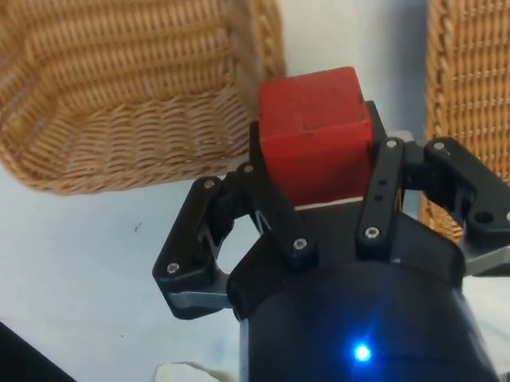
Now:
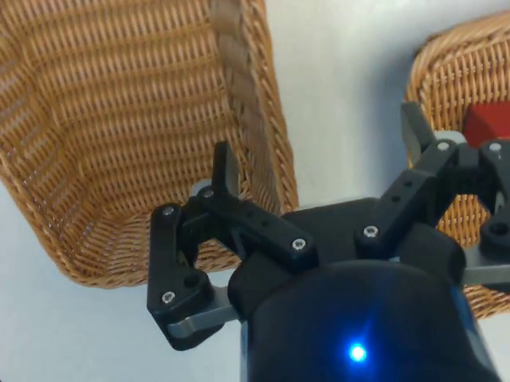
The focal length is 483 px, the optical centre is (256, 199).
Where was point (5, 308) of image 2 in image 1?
out of view
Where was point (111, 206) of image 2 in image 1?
[68, 99]
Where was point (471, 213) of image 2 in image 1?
[497, 124]
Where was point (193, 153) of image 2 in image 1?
[162, 33]
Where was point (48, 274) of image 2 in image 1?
[7, 182]
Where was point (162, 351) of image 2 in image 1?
[142, 276]
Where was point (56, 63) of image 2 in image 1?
out of view
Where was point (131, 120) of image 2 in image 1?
out of view
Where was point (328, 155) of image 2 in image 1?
[330, 44]
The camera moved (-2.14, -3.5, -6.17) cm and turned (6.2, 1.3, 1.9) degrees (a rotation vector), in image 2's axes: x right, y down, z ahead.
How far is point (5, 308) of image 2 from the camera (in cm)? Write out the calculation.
In image 1: out of view, so can't triangulate
Estimated depth: about 51.1 cm
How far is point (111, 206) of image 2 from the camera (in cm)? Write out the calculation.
In image 1: (68, 99)
Lens distortion: small
Without the rotation = (68, 99) rotated by (-6.2, -1.3, -1.9) degrees = (56, 158)
Disparity in x = 56 - 111 = -55 px
Pixels from centre = 56 - 256 = -200 px
Depth = (focal length * move right - pixels from centre * move ahead) / disparity = (483 * (-2.14) - (-200) * (-6.17)) / (-55) = (-1033.62 - 1234) / (-55) = -2267.62 / (-55) = 41.2 cm
